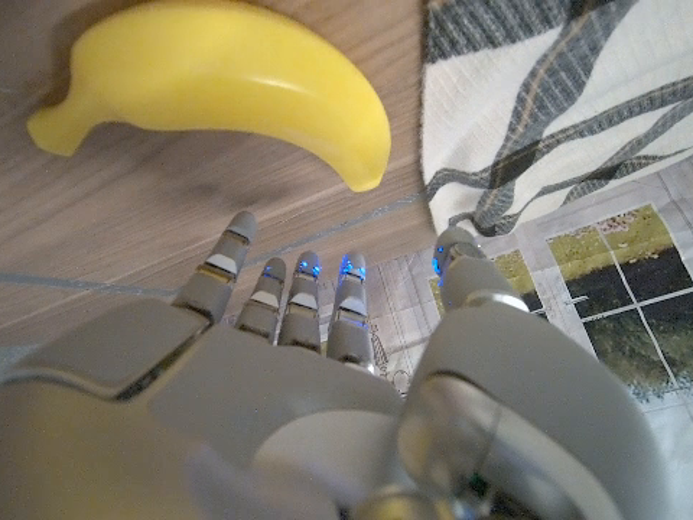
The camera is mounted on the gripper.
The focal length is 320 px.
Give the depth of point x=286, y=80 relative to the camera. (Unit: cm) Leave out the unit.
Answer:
10.8
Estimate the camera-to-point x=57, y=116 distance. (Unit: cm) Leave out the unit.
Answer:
11.3
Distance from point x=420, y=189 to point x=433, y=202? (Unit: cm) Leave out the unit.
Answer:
2.1
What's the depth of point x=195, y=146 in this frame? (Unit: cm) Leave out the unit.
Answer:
16.3
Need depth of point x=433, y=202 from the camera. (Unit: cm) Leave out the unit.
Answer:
31.2
